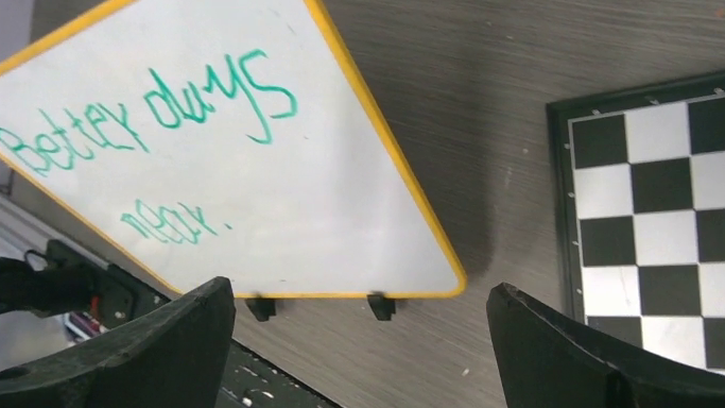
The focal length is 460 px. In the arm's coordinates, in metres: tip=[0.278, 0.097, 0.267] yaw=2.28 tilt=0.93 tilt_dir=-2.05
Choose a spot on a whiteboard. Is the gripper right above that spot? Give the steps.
Whiteboard: at (182, 115)
Where the gripper would land: (504, 248)
Error right in the image ≈ -0.162 m
Error up in the image ≈ 0.088 m
Image right, in the arm's axes = (cos(yaw), sin(yaw)) = (cos(2.28), sin(2.28)) = (-0.651, 0.759)
Image up, in the arm's axes = (-sin(yaw), cos(yaw)) = (-0.759, -0.651)
Move = error right × image right + error up × image up = -0.162 × (-0.651, 0.759) + 0.088 × (-0.759, -0.651) = (0.039, -0.180) m
Goal = tip + move = (0.278, 0.097) + (0.039, -0.180) = (0.317, -0.083) m
Distance to move = √(0.039² + (-0.180)²) = 0.184 m
Lined up (within 0.02 m)? 0.184 ≥ 0.02, so no
